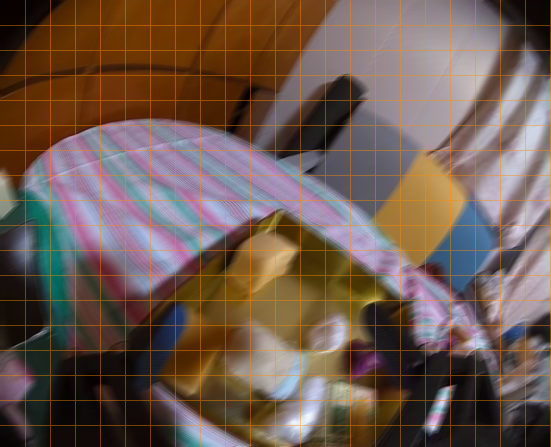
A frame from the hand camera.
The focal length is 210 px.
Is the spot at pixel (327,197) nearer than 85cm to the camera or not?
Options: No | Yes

Yes

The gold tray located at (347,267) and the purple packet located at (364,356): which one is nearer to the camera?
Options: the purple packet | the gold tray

the purple packet

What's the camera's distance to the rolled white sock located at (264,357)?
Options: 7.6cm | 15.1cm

15.1cm

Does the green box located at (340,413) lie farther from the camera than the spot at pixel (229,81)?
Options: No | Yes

No

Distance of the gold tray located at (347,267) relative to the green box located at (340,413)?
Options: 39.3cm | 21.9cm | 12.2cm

21.9cm

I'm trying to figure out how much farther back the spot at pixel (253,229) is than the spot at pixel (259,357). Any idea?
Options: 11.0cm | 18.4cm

11.0cm

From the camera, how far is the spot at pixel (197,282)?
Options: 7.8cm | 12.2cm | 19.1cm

19.1cm

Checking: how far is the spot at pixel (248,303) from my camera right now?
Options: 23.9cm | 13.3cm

23.9cm

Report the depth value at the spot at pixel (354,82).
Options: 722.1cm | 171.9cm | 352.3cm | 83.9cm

83.9cm

